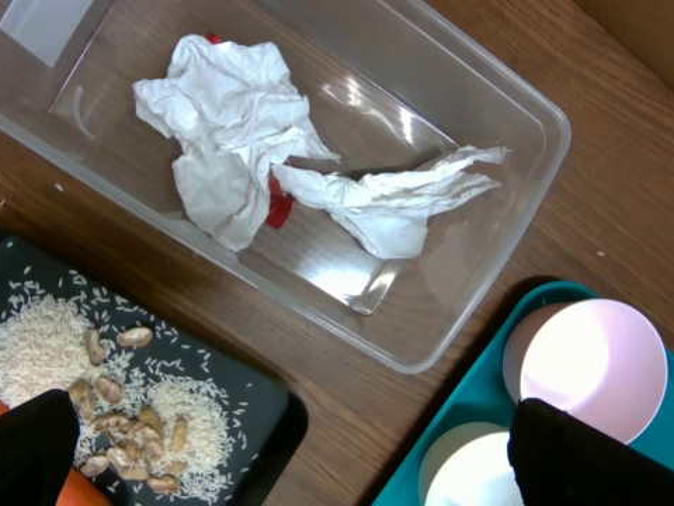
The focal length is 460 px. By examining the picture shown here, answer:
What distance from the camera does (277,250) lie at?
13.82 inches

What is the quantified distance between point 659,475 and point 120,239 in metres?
0.34

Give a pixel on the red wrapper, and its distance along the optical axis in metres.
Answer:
(281, 208), 0.318 metres

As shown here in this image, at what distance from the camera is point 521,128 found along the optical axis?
30.2 centimetres

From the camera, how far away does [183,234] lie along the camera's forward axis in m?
0.24

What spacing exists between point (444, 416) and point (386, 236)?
161 mm

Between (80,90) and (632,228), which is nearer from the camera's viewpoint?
(80,90)

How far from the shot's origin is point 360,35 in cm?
31.6

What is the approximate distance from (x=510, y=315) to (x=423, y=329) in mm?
71

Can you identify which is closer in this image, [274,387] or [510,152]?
[510,152]

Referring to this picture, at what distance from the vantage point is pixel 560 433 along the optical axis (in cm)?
8.2

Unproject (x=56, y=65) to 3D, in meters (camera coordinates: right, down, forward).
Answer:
(-0.191, -0.128, 0.294)

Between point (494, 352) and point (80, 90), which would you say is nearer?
point (80, 90)

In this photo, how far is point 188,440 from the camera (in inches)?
13.42

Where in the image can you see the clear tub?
[541, 141]

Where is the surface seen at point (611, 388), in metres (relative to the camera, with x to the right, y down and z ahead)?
(0.225, 0.112, 0.394)

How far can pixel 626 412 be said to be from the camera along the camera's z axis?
0.38 metres

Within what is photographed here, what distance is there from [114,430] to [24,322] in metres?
0.10

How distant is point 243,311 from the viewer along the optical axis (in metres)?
0.35

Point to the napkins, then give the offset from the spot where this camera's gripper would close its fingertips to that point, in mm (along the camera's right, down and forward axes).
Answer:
(230, 134), offset (-63, -115, 211)
